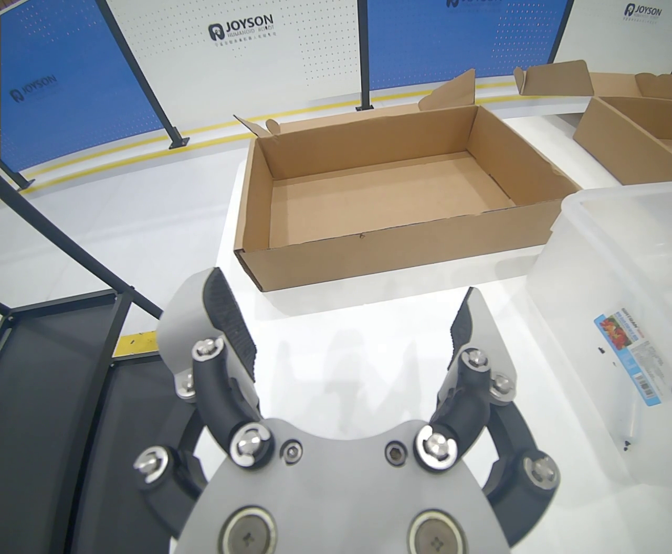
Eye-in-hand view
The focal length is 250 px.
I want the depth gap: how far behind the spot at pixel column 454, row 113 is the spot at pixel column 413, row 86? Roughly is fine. That's about 1.25 m.
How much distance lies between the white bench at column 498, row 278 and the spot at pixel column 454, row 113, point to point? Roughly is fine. Roughly 0.25 m.
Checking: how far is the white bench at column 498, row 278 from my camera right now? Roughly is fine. I'd say 0.24 m.
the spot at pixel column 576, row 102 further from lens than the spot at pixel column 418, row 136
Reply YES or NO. YES
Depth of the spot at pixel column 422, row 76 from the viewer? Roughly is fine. 1.55 m.
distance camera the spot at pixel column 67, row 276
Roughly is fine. Looks like 1.17 m.
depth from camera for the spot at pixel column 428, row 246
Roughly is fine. It's 0.23 m away.
